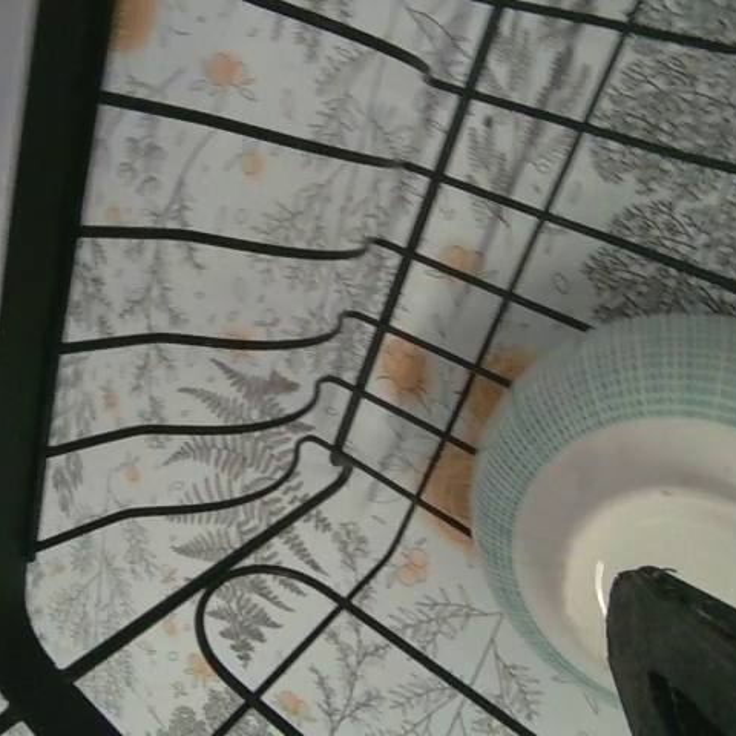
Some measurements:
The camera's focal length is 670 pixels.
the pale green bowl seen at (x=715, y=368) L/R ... Right
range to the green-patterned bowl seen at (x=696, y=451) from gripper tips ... 10.1 centimetres
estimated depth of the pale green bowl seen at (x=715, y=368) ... 15.1 centimetres
